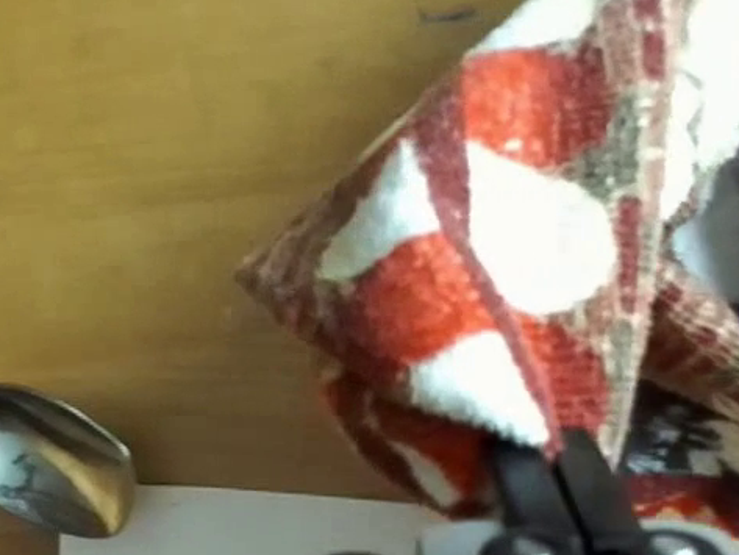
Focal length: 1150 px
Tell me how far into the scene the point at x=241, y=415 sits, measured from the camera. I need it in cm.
32.6
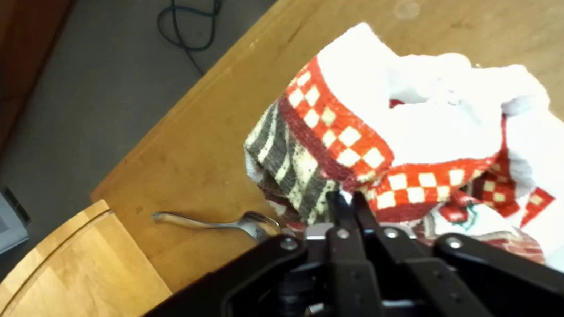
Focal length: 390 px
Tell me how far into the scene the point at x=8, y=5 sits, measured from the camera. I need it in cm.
119.9
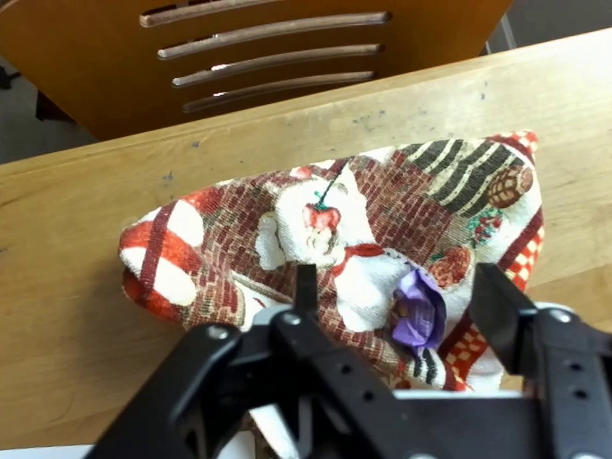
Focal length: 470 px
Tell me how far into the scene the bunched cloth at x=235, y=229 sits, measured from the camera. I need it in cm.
32.0
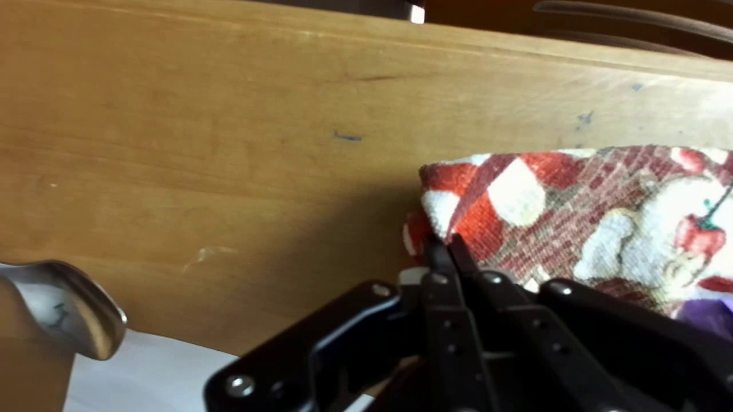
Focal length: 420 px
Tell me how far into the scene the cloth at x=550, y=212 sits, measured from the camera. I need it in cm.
17.4
